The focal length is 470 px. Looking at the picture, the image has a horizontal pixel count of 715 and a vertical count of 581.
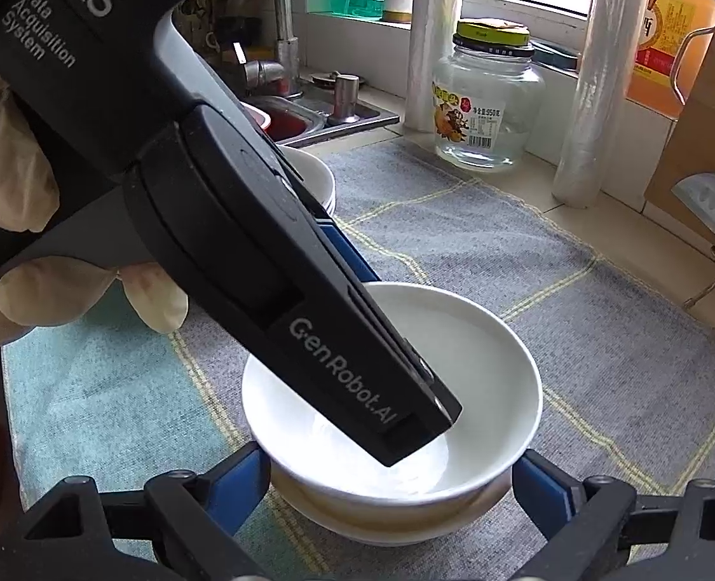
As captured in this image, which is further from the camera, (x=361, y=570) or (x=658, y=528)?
(x=361, y=570)

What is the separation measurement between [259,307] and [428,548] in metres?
0.16

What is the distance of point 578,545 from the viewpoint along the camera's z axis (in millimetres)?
62

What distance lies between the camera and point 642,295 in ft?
1.03

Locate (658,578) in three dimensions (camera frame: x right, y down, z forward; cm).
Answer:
(4.1, 3.8, 4.6)

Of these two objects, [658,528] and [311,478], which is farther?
[311,478]

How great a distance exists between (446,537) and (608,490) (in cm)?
12.4

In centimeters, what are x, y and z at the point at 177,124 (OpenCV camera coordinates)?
(-3.1, -2.9, 7.5)

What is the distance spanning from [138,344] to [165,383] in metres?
0.04

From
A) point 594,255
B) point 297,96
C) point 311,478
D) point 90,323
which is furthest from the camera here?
point 297,96

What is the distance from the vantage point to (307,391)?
0.300ft

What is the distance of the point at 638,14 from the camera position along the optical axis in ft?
0.96

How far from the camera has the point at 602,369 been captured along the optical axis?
0.26 m

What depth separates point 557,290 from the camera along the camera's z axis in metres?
0.32

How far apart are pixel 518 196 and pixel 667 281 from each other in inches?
6.40

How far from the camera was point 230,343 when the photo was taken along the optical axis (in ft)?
0.91

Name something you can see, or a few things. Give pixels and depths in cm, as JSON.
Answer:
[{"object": "sink", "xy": [313, 116], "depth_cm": 59.3}]

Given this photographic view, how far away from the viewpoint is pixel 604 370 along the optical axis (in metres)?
0.26
